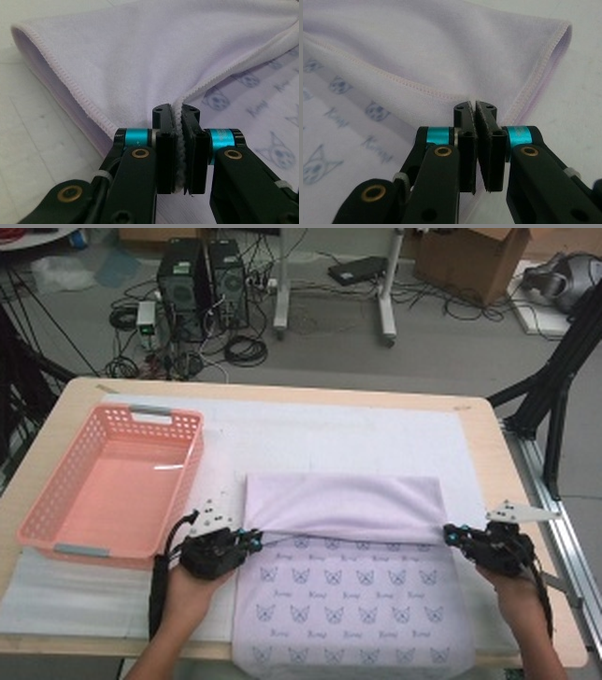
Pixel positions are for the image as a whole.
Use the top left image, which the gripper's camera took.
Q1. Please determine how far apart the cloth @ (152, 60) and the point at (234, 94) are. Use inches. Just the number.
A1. 3.1

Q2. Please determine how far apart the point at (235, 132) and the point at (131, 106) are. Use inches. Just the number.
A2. 2.7

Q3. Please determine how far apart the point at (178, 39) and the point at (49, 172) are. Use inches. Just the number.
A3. 6.3

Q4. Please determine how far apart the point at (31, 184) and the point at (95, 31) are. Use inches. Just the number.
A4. 5.2

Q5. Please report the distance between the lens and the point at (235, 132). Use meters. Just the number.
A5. 0.083

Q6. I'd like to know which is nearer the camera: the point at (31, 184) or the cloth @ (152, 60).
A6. point at (31, 184)

